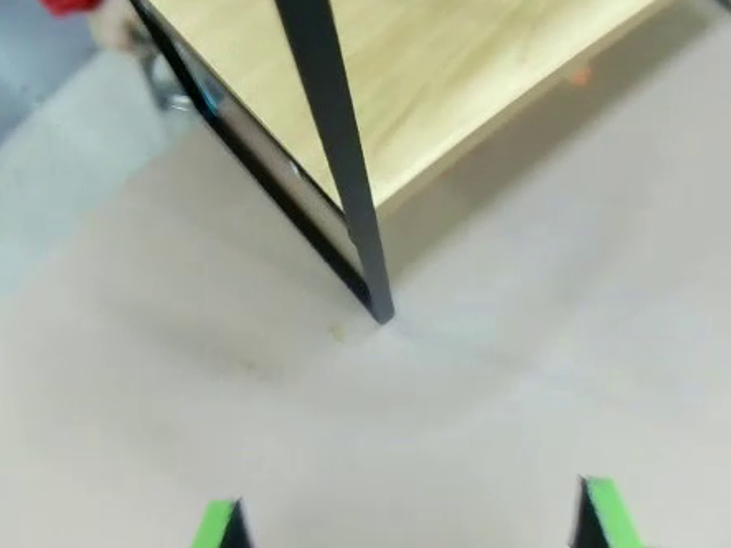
What distance separates the surface at [342, 147] from the camera?
Answer:
Depth: 15.6 centimetres.
From this vantage point, how far off is the surface at [502, 434]?
Answer:
I'd say 34.0 centimetres.
Relative to the camera, is the surface at [495, 63] farther off than the surface at [396, 486]? Answer yes or no.
Answer:
No.
Does the surface at [325, 344] or the surface at [522, 14] sit farther from the camera?
Answer:
The surface at [325, 344] is further.
Give the 3D distance separating the surface at [325, 344] and the surface at [495, 63].
Answer:
Roughly 20.5 centimetres.
